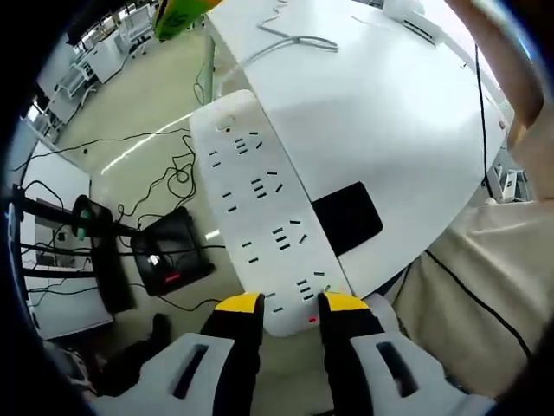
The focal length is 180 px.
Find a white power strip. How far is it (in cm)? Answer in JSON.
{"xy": [283, 259], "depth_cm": 12.7}
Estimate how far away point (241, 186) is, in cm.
13.7
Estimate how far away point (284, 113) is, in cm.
17.1
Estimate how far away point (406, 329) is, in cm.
20.8
